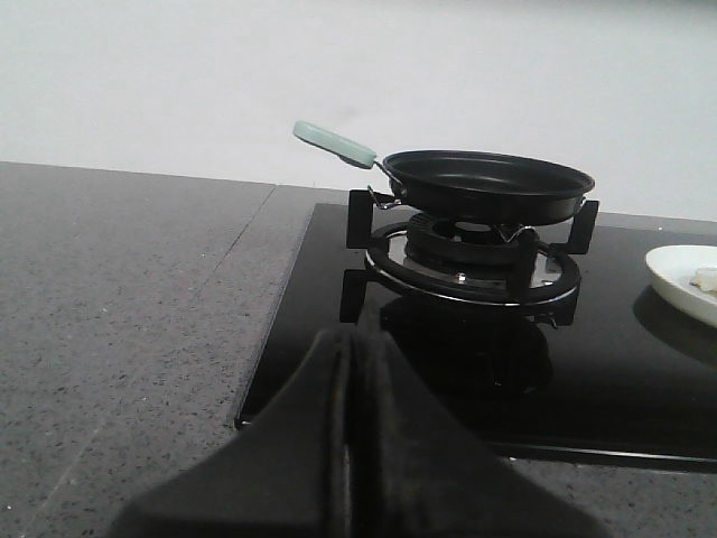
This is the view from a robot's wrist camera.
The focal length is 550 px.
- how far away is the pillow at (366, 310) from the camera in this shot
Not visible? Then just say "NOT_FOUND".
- NOT_FOUND
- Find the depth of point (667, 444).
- 262 mm, roughly.
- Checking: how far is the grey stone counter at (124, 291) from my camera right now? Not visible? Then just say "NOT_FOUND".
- The grey stone counter at (124, 291) sits about 385 mm away.
